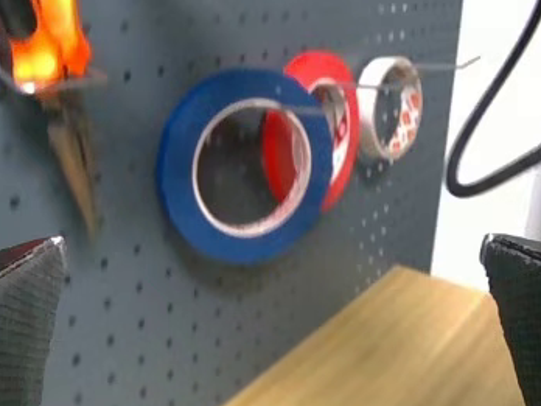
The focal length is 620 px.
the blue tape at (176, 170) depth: 327 millimeters
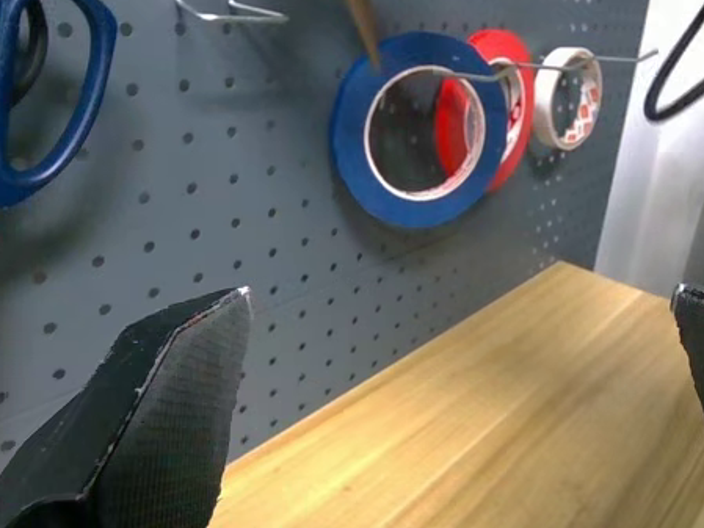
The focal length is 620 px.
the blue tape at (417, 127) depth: 410 millimeters
